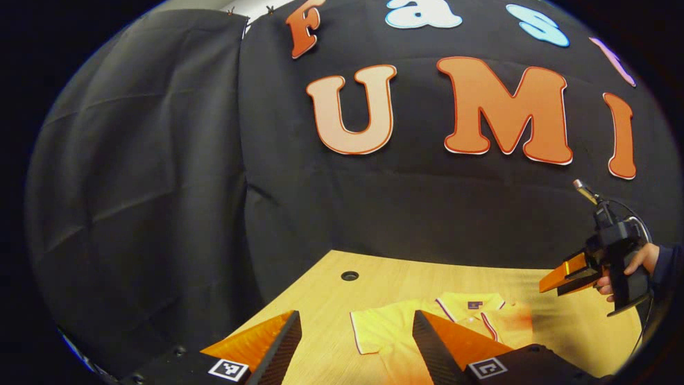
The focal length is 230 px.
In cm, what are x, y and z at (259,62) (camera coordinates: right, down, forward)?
(-34.2, -61.6, 72.0)

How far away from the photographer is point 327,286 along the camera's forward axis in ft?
1.973

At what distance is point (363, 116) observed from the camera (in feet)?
2.067

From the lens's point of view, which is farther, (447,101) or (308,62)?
(308,62)

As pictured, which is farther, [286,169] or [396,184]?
[286,169]

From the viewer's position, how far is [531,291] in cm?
39.0

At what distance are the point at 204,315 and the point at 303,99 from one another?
0.972m

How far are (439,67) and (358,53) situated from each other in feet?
0.824

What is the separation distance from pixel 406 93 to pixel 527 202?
49.1 centimetres

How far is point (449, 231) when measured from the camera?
61.4cm

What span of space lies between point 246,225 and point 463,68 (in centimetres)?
96.7

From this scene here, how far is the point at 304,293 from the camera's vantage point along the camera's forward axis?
57.7cm

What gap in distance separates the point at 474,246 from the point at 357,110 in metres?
0.597

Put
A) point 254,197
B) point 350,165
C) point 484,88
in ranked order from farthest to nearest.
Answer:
point 254,197 > point 350,165 > point 484,88

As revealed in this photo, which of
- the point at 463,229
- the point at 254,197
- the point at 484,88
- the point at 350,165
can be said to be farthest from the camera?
the point at 254,197

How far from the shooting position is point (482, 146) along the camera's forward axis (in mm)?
495

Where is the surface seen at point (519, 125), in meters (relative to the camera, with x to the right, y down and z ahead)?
(0.458, -0.225, 0.425)

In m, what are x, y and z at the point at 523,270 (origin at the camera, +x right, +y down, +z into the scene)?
(0.579, 0.259, 0.490)

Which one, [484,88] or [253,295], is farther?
[253,295]

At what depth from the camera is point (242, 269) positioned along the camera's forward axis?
785mm

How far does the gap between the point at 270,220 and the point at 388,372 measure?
71.2 cm

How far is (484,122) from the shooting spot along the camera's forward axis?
47.6 cm

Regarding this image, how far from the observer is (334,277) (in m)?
0.651
